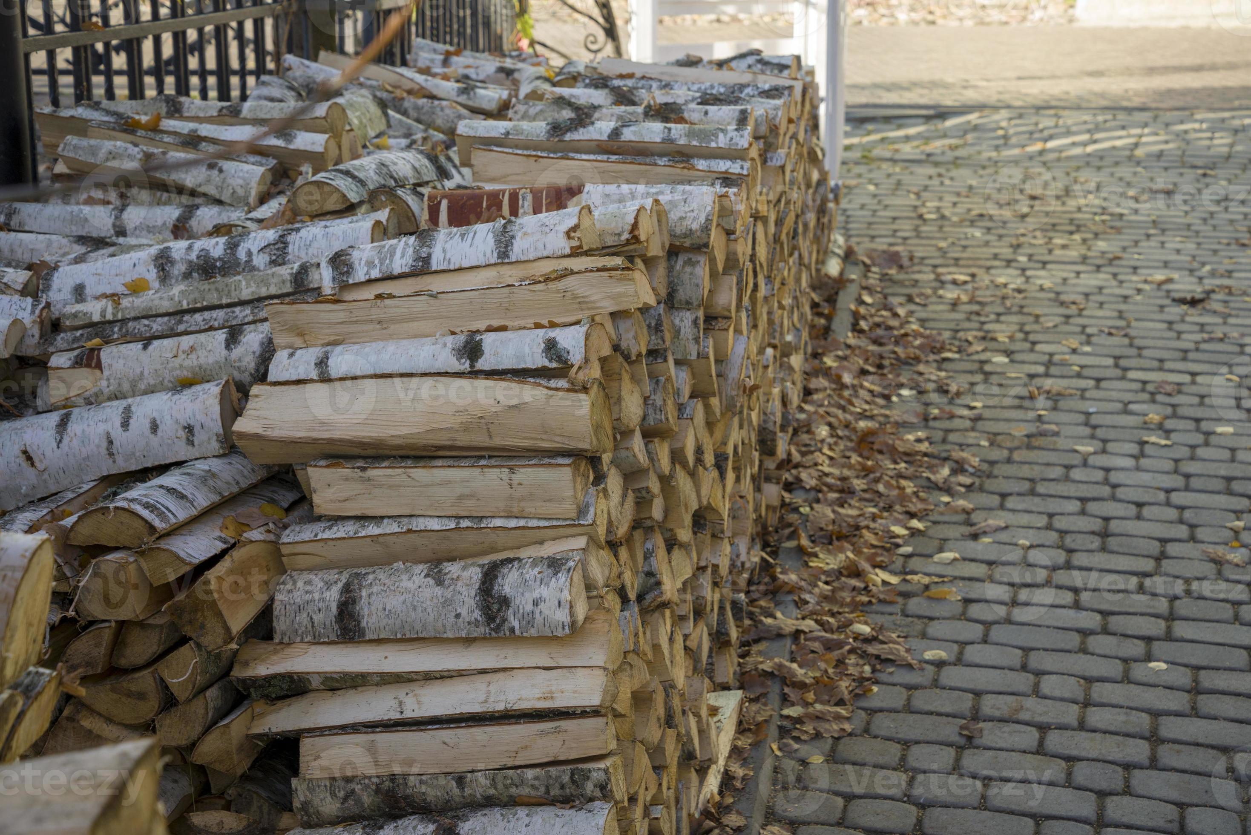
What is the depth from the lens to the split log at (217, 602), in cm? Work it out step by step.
Opposite edges: (181, 631), (279, 547)
Actual size across the view ≈ 27.9 cm
Size in the image = √((279 - 181)² + (631 - 547)²) = 129 px
Focal length ≈ 1110 px
Distance = focal length · actual size / size in the image = 1110 · 27.9 / 129 = 240.1 cm
